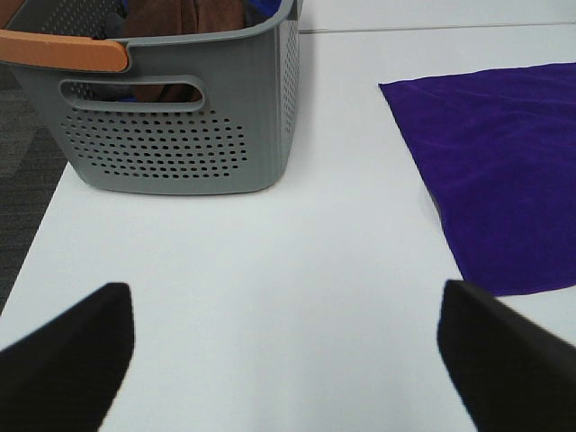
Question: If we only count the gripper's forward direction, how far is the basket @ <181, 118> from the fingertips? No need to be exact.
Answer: 11 in

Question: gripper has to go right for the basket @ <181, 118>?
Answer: no

